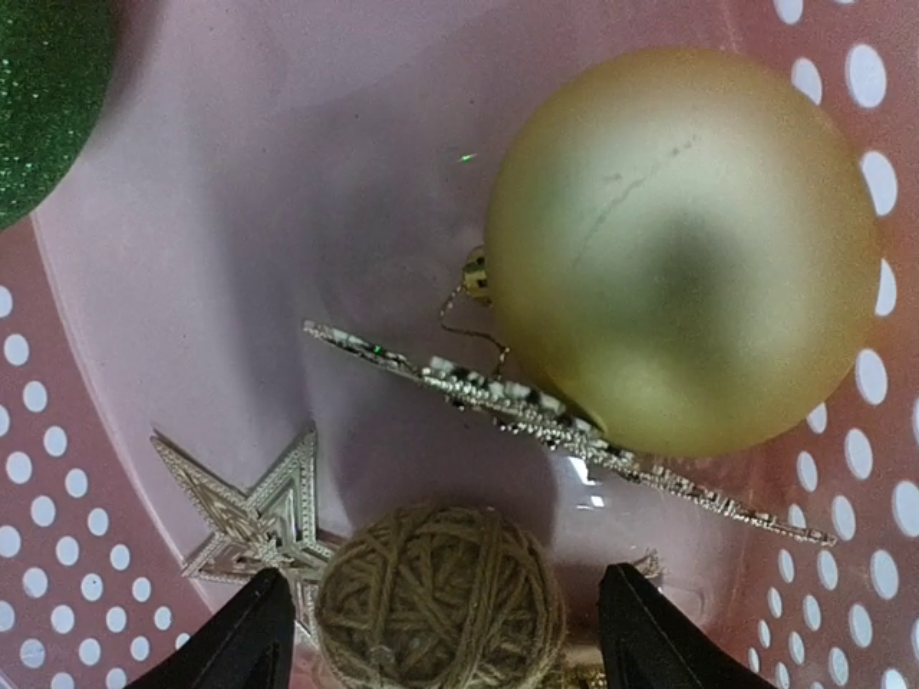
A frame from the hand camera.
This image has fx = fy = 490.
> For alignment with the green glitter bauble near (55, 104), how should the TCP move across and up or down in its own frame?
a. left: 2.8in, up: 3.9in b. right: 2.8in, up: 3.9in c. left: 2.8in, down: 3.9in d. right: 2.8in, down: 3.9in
a.
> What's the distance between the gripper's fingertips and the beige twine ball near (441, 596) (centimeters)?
0.9cm.
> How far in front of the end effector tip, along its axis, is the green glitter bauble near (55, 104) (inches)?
0.6in.
